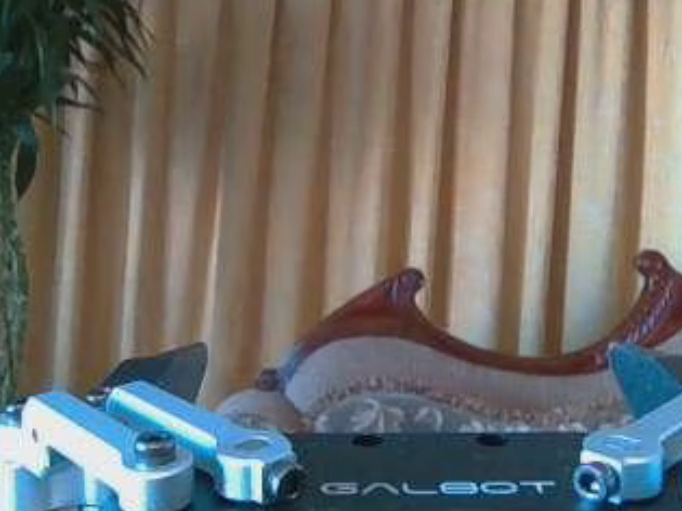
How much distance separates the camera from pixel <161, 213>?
2620mm, roughly.
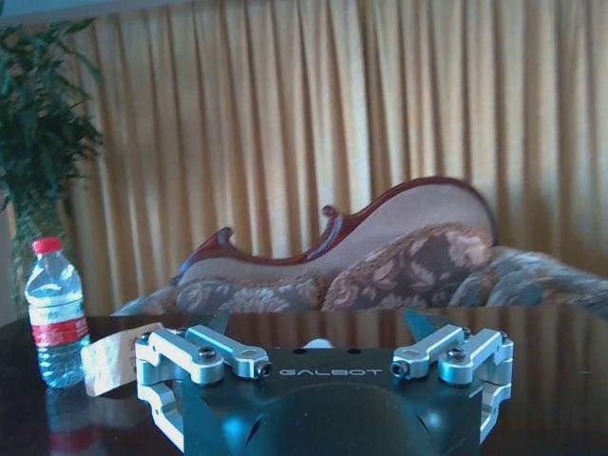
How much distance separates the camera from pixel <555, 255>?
2283mm, roughly.
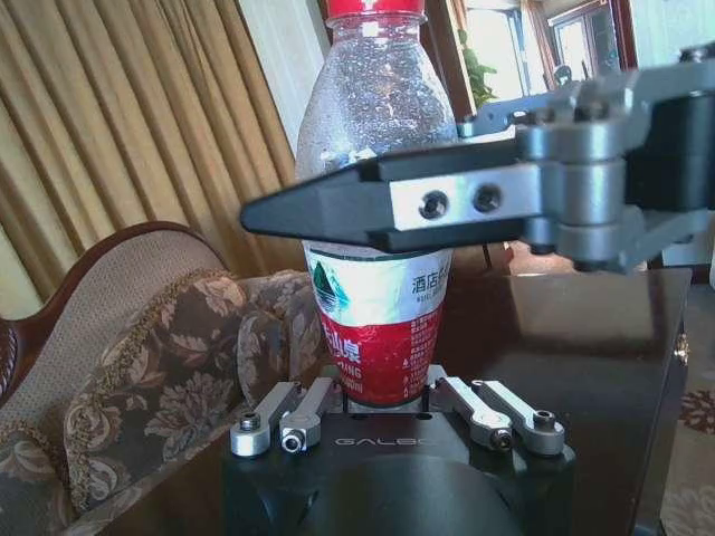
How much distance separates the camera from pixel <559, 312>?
615mm, roughly.
